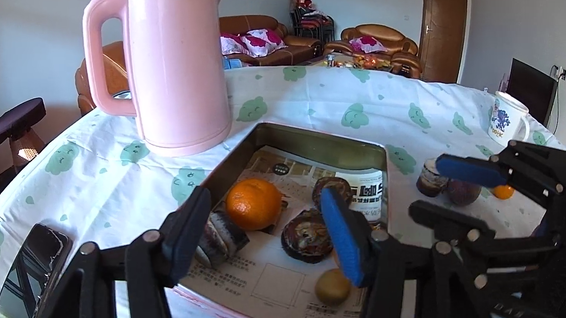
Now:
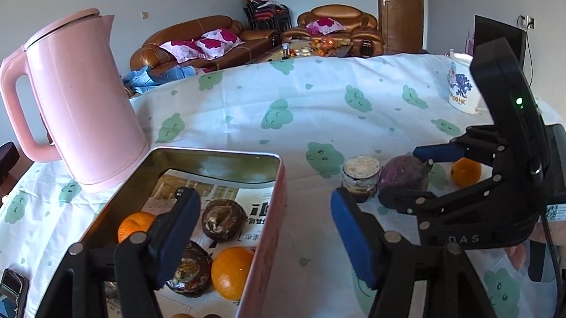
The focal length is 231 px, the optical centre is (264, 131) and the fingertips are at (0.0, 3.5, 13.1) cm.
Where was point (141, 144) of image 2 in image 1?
[227, 118]
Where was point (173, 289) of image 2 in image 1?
[292, 252]
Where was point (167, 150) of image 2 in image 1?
[272, 126]
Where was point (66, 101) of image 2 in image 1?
[167, 55]
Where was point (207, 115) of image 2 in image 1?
[290, 104]
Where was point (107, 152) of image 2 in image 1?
[195, 118]
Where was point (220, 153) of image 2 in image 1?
[328, 135]
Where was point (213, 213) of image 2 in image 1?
[328, 187]
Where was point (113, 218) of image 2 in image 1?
[219, 183]
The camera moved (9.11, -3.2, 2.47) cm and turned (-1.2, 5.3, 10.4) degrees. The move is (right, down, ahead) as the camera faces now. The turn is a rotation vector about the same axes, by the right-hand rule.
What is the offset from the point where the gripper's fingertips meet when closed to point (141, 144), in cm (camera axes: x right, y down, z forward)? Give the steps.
In image 1: (227, 118)
Lens distortion: too large to triangulate
Depth ≈ 30.2 cm
Right of the camera ≈ -18.0 cm
Down from the camera ≈ 1.9 cm
Offset = (right, down, depth) - fingertips = (-18.0, 1.9, 30.2) - (0.0, 3.5, 13.1) = (-18.0, -1.6, 17.1) cm
Would closing now pinch that exact spot? no
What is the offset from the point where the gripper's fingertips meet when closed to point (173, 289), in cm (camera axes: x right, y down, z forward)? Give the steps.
In image 1: (292, 252)
Lens distortion: too large to triangulate
Depth ≈ 12.9 cm
Right of the camera ≈ -6.6 cm
Down from the camera ≈ 11.4 cm
Offset = (right, down, depth) - fingertips = (-6.6, 11.4, 12.9) - (0.0, 3.5, 13.1) = (-6.6, 7.9, -0.2) cm
Would closing now pinch that exact spot? no
